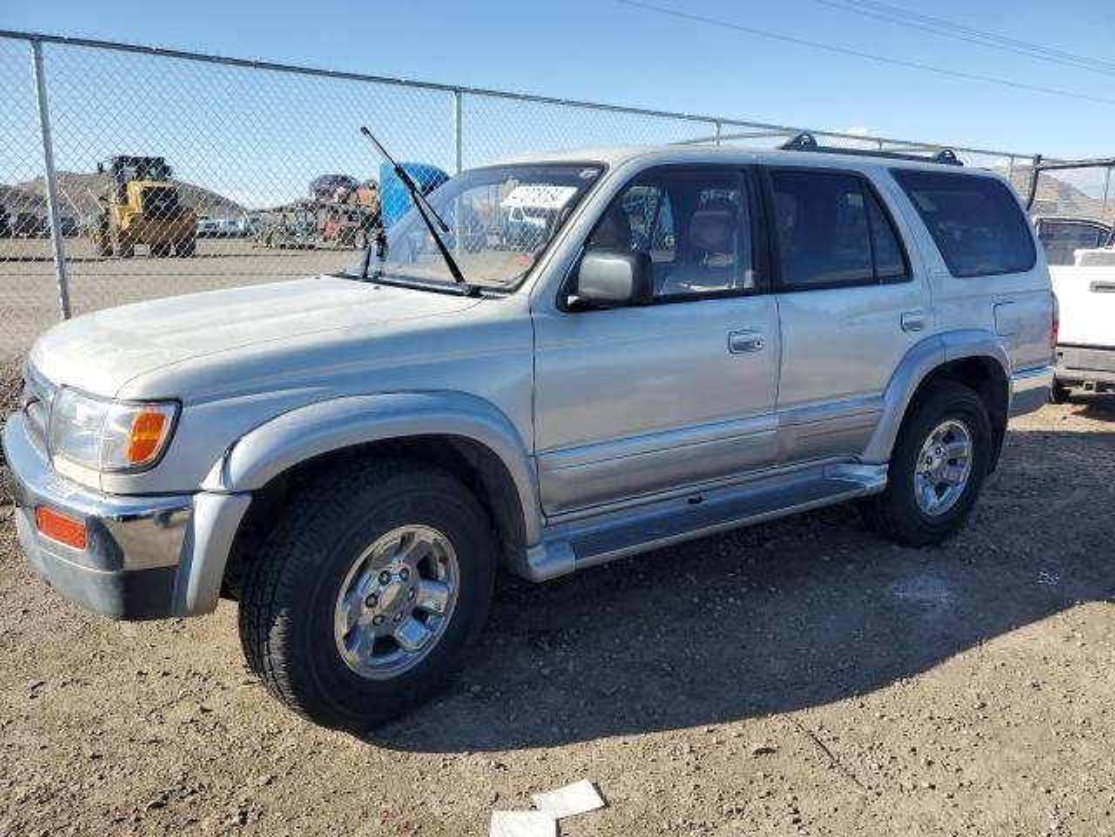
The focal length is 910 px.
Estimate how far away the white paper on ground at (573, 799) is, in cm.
270.9
